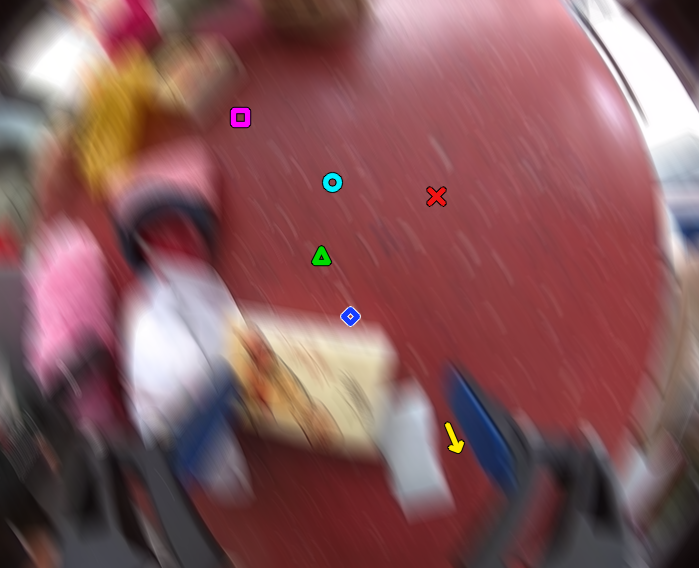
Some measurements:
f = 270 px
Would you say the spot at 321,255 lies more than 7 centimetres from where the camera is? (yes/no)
Yes
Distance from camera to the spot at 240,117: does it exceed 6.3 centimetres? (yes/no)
Yes
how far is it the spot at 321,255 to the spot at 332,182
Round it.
About 4 centimetres
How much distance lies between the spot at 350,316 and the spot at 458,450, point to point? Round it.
About 10 centimetres
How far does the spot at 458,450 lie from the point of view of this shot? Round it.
About 13 centimetres
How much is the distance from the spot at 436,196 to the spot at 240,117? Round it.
About 13 centimetres
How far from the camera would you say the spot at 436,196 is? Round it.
About 12 centimetres
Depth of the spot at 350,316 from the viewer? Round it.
About 13 centimetres
